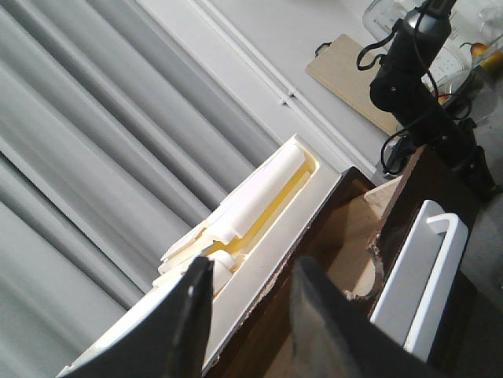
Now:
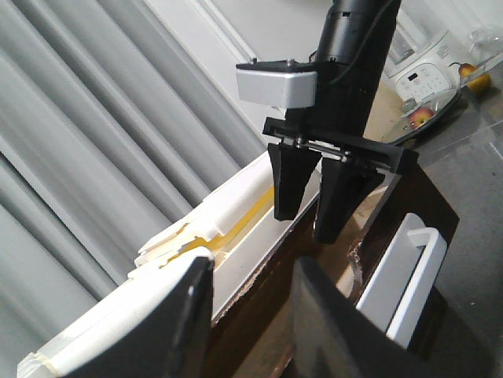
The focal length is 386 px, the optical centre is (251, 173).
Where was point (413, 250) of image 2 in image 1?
[434, 237]
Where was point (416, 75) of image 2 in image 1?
hidden
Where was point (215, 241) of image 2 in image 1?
[234, 243]
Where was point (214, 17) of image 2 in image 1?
[218, 22]
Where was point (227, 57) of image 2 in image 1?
[232, 58]
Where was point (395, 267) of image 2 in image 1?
[417, 256]
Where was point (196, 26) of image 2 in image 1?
[200, 32]
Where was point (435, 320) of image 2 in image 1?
[465, 307]
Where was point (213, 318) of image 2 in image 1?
[237, 320]
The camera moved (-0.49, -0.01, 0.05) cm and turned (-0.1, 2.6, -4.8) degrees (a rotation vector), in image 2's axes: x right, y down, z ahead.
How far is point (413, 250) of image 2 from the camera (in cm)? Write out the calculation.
Same point in image 1: (434, 237)
Lens distortion: small
Without the rotation = (434, 237) rotated by (0.1, -2.6, 4.8) degrees = (407, 249)
Disparity in x = 407 - 413 = -6 px, too small to triangulate
Depth by eye ≈ 31.5 cm
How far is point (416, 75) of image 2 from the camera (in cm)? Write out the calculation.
Same point in image 1: hidden, so can't triangulate
Depth by eye ≈ 118.6 cm
